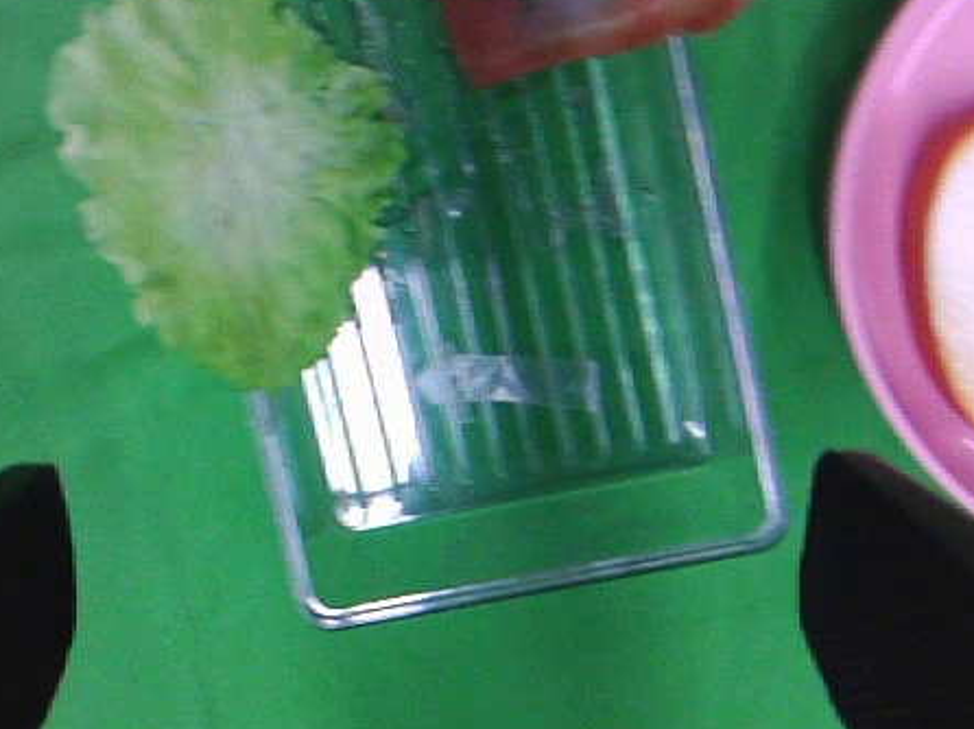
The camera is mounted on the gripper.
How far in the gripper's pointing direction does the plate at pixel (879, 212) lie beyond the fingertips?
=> 7.6 inches.
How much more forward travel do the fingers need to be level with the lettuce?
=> 6.7 inches.
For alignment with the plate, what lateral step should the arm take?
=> 5.2 inches right.
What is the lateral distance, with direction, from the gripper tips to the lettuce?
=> 2.1 inches left.
